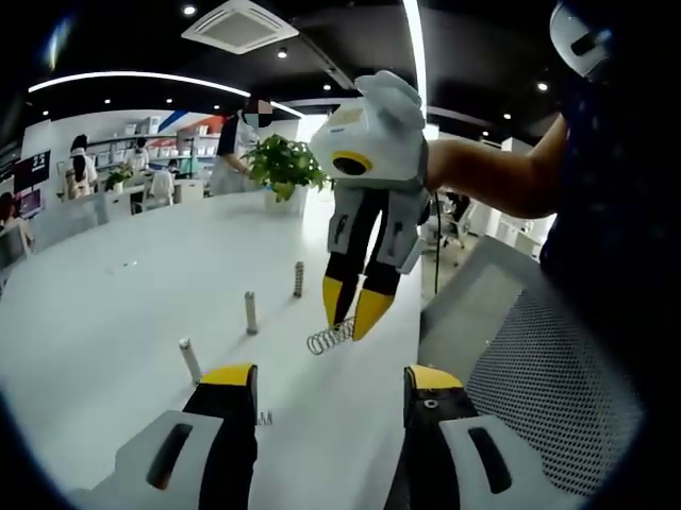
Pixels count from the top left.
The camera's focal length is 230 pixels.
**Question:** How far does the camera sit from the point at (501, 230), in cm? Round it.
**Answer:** 349 cm

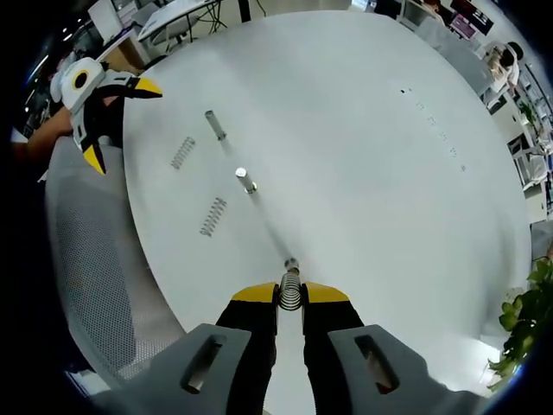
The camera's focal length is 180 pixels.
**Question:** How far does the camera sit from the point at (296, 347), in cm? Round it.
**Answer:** 19 cm

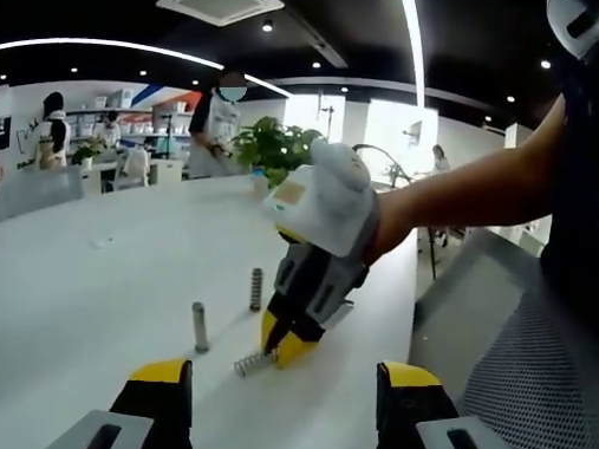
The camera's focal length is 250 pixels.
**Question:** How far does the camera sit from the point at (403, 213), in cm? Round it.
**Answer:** 22 cm

